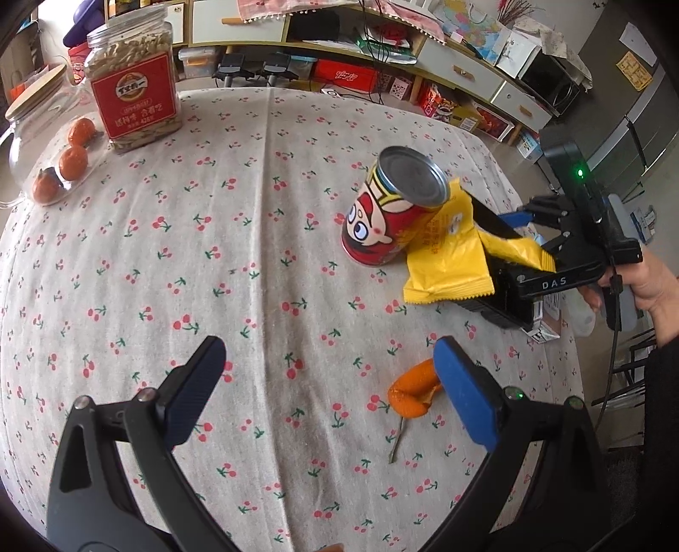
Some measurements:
**Imagine arms parked at each side of the frame. Which arm, left or right, would need to stretch less to reach the yellow wrapper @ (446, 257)?**
right

**Where, left or right, would the yellow wrapper be in a left-right mirrored copy of the picture?**
left

